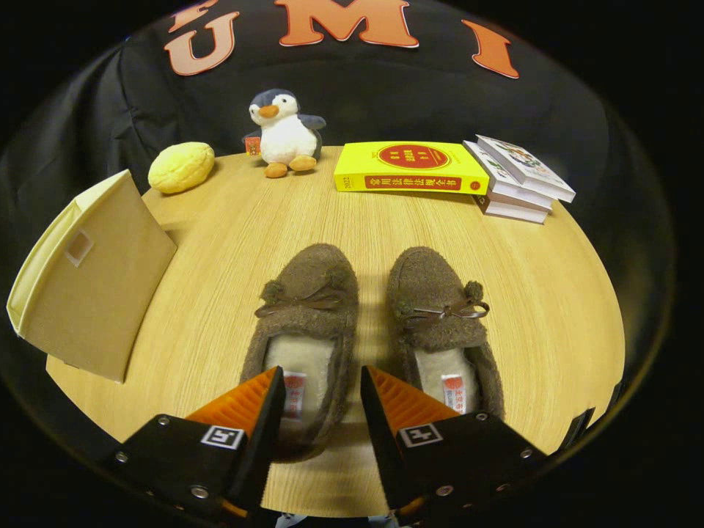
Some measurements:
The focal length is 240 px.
### Judging by depth only, is the plush penguin seen at 284,133 nearer to the viewer than the surface at 467,328? Return a boolean.
False

### Can you tell how far the yellow book seen at 408,169 is from the camera? Answer in mm. A rough figure will do. Number only.
373

### How far does the camera sit from the round wooden table seen at 226,242? Answer in mm. A rough figure will do. Number only.
331

